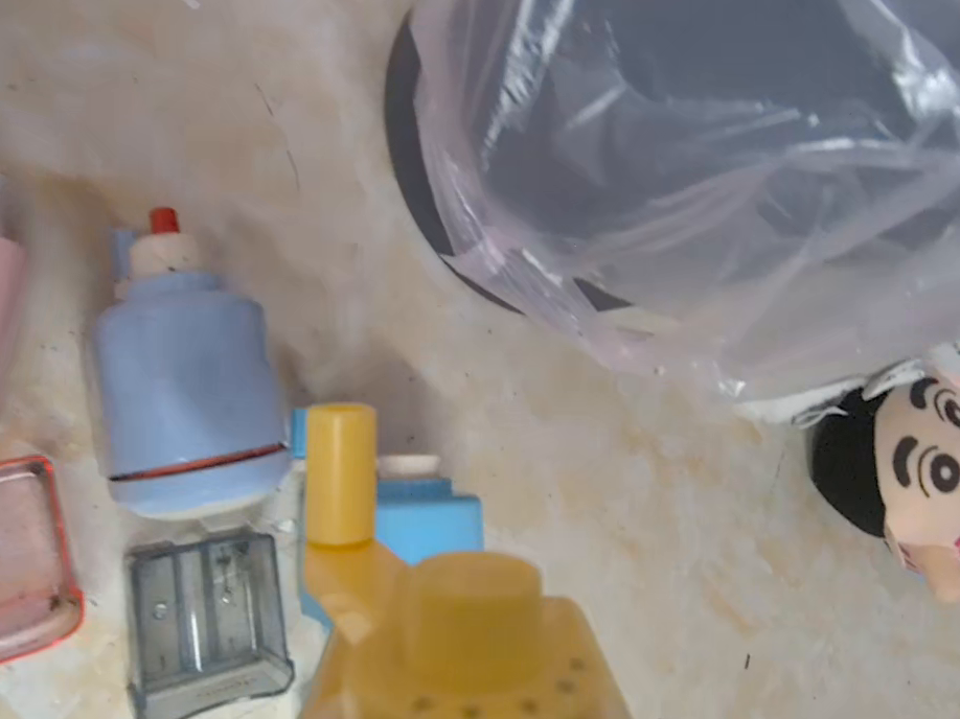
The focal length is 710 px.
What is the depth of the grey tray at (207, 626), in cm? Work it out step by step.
True span ≈ 6.2 cm
Opposite edges: (128, 637), (284, 616)
Span in the image = √((284 - 128)² + (637 - 616)²) = 157 px
Distance = focal length × true span / span in the image = 710 × 6.2 / 157 = 28.0 cm
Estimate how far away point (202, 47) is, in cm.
31.6
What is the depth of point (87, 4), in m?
0.29
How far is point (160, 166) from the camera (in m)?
0.30
